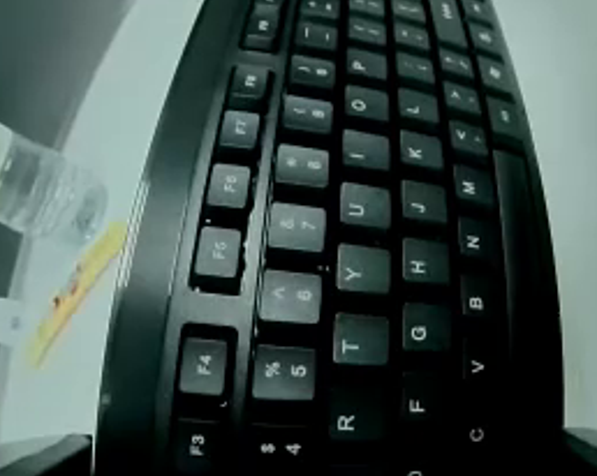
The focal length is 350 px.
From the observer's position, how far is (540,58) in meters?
0.15

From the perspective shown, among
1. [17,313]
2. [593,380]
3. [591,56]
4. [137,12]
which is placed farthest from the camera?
[137,12]

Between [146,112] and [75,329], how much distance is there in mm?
186

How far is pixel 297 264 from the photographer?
10.3 cm

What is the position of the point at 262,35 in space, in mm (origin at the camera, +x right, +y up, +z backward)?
(-15, 78, -126)

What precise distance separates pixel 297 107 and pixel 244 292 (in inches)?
2.57

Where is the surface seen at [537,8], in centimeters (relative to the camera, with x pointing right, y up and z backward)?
(13.6, 13.8, -15.8)

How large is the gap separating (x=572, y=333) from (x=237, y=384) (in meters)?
0.12

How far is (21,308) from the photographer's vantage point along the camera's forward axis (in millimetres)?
278

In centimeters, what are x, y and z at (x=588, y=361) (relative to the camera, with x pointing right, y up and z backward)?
(10.8, -4.5, -10.0)

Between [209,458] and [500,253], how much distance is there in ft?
0.37

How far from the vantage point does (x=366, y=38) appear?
0.13 metres

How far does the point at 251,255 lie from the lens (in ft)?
0.34

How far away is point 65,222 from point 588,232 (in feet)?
1.03

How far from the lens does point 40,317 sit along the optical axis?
25.9cm

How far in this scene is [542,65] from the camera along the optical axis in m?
0.15

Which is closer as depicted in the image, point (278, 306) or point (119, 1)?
point (278, 306)

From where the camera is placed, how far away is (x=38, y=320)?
260mm

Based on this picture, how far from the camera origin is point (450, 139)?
12.0cm

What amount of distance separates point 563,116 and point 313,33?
0.392ft

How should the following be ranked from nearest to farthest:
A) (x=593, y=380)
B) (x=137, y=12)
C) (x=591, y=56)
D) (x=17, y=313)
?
(x=593, y=380), (x=591, y=56), (x=17, y=313), (x=137, y=12)

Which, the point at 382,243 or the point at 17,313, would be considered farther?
the point at 17,313

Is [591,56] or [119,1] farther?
[119,1]
